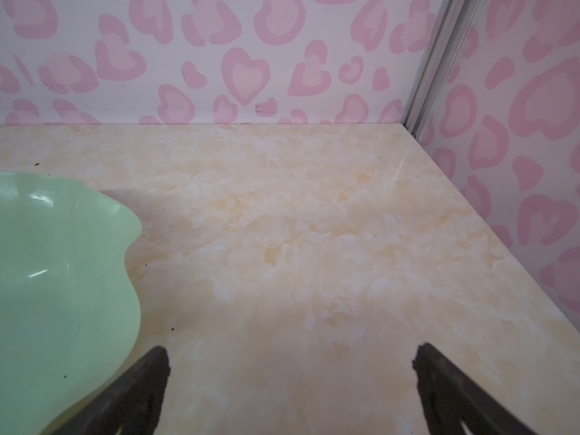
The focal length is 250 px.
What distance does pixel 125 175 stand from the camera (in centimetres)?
29.5

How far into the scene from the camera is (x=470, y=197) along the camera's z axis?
367 mm

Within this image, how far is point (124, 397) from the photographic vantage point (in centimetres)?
7.0

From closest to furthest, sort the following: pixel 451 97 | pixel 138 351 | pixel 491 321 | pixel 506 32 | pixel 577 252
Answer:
pixel 138 351 < pixel 491 321 < pixel 577 252 < pixel 506 32 < pixel 451 97

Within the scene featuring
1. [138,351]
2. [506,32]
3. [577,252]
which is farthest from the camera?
[506,32]

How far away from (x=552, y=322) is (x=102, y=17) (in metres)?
0.571

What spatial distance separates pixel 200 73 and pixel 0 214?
0.959 feet

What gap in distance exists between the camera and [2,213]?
0.586 ft

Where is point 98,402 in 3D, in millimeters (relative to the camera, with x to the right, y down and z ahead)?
(-51, 47, 67)

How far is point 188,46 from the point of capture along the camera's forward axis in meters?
0.352

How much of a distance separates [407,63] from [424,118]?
91mm

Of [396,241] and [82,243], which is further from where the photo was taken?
[396,241]

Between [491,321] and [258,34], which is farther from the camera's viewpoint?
[258,34]

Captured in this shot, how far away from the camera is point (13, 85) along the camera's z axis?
0.357 meters

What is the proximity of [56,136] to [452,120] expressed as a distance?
1.905ft

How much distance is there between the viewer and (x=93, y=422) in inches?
2.42

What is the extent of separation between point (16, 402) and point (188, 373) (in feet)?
0.314

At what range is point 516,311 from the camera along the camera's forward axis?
0.682 feet

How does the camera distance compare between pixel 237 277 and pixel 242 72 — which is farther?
pixel 242 72

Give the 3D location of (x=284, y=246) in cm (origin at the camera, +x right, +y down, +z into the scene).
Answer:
(-0.5, 2.6, 24.0)

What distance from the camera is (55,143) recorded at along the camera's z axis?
0.331 m

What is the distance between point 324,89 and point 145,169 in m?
0.296

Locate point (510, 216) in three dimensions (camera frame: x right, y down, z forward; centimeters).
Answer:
(27.6, -0.1, 31.1)
